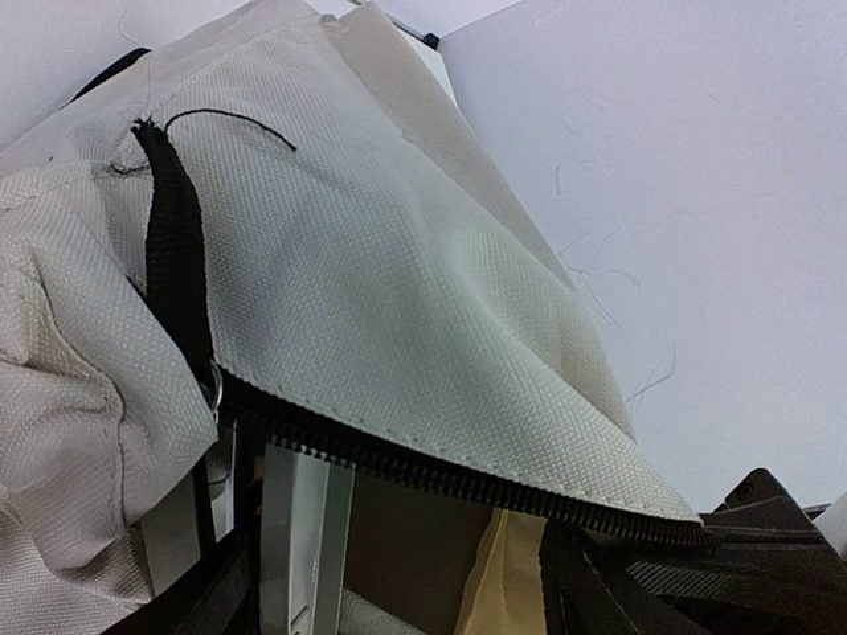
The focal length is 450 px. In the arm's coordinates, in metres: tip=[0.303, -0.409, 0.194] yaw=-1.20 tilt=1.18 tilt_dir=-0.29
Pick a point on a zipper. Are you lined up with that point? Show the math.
Zipper: pixel (278, 422)
Where the gripper would land if it went straight down: (413, 537)
Error right in the image ≈ -0.043 m
Error up in the image ≈ 0.022 m
Image right, in the arm's axes = (cos(yaw), sin(yaw)) = (cos(-1.20), sin(-1.20)) = (0.362, -0.932)
Image up, in the arm's axes = (-sin(yaw), cos(yaw)) = (0.932, 0.362)
Move = error right × image right + error up × image up = -0.043 × (0.362, -0.932) + 0.022 × (0.932, 0.362) = (0.005, 0.048) m
New position = tip + move = (0.303, -0.409) + (0.005, 0.048) = (0.308, -0.361) m
Length of the move = √(0.005² + 0.048²) = 0.048 m
Lined up (within 0.02 m)? 0.048 ≥ 0.02, so no
